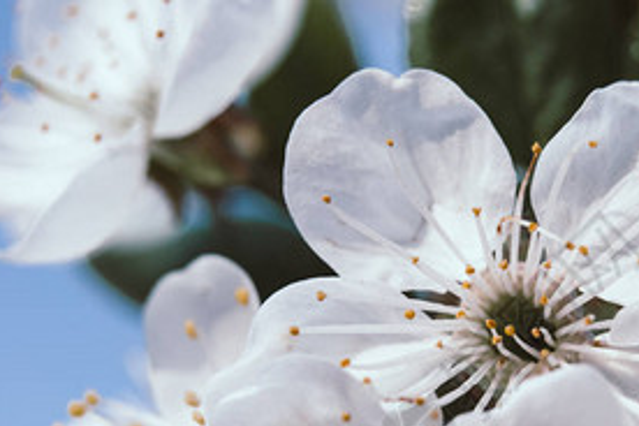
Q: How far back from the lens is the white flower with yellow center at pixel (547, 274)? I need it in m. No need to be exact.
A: 0.11 meters
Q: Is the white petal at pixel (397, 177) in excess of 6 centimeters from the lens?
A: yes
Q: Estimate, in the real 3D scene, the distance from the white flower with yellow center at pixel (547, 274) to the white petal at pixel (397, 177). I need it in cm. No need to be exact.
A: 1 centimeter
